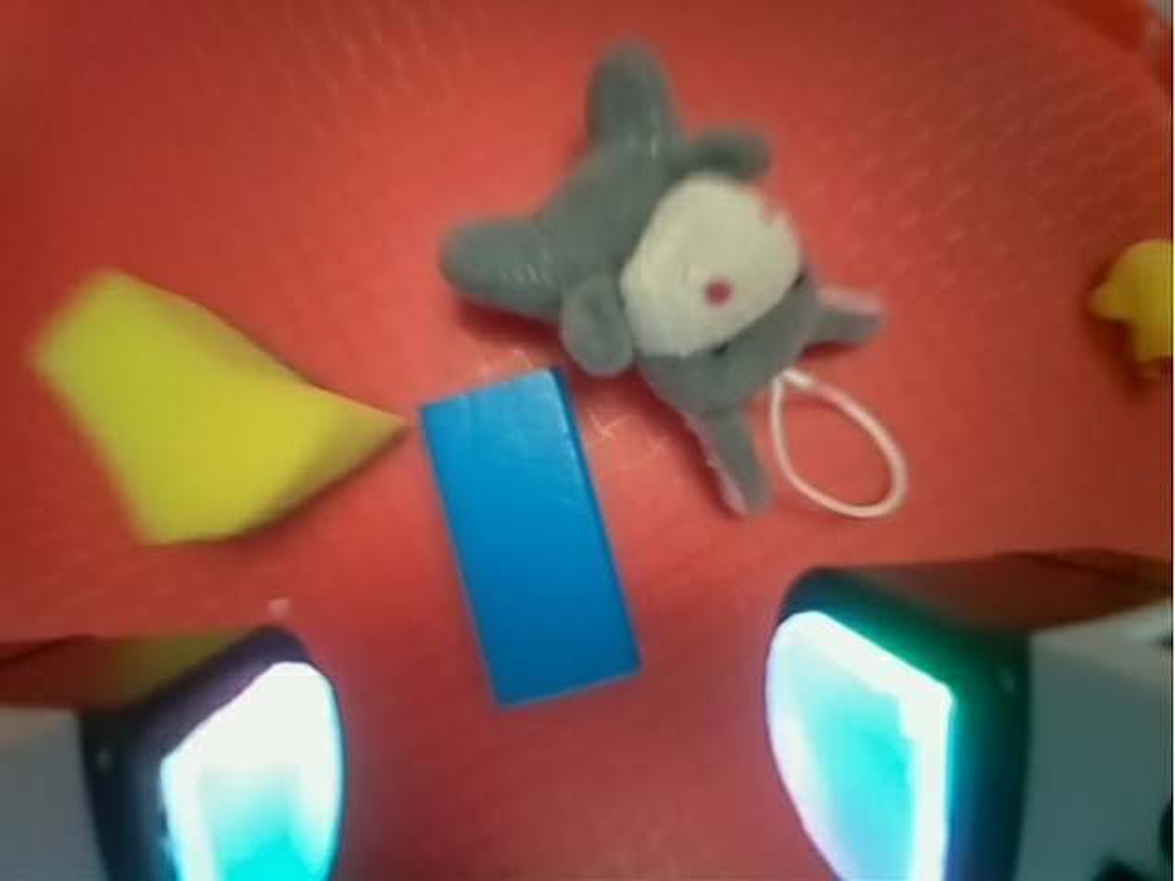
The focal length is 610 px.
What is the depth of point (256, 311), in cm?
13.2
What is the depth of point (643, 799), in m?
0.125
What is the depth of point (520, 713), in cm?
12.7
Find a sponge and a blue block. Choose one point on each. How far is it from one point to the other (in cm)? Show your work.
Sponge: pixel (184, 402), depth ≈ 10.3 cm
Blue block: pixel (529, 536), depth ≈ 11.3 cm
Offset in the image plane ≈ 6.4 cm
Depth offset = 11.3 − 10.3 = 1.0 cm
Total distance = √(offset in the image plane² + depth offset²) = √(6.4² + 1.0²) = 6.5 cm
